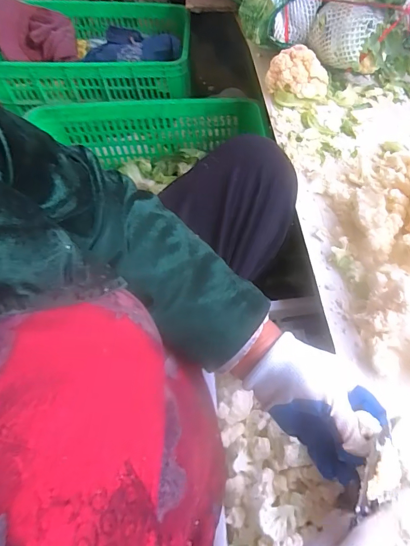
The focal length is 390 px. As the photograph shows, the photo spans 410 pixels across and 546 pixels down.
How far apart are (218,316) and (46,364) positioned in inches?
6.32

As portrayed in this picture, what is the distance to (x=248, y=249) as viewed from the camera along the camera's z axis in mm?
535

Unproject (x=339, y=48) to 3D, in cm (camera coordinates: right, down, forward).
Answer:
(27.5, -46.0, 68.0)

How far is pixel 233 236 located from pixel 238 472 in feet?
1.046

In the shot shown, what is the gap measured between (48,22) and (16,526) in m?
1.283

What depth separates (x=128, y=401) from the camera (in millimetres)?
283

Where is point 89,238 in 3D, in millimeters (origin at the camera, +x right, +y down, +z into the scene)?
(-86, -33, 337)

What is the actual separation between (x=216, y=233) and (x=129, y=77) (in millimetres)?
725

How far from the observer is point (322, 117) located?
71.8cm

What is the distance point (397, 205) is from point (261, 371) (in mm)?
336

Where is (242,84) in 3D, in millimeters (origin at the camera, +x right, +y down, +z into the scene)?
(144, -692, 1299)

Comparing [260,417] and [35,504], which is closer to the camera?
[35,504]

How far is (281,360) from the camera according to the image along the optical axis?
0.369 meters

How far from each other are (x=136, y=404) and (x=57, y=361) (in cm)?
6.5

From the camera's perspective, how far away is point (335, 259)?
1.850 feet

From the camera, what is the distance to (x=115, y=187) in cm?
37.8

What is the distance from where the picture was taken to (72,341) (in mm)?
259

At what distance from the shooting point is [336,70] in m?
0.749

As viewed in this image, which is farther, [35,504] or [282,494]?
[282,494]

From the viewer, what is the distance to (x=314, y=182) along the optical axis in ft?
2.092
